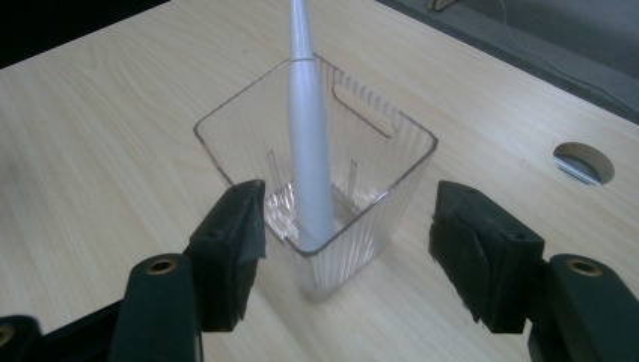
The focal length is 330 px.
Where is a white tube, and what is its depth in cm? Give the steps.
Location: (306, 115)
Endpoints: (289, 126), (325, 123)
Apparent size = √((325 - 289)² + (126 - 123)²) = 36 px
Physical size ≈ 2.3 cm
Depth = focal length · physical size / apparent size = 330 · 2.3 / 36 = 21.1 cm
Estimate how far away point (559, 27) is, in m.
1.536
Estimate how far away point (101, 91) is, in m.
0.371
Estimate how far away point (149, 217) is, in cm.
27.5
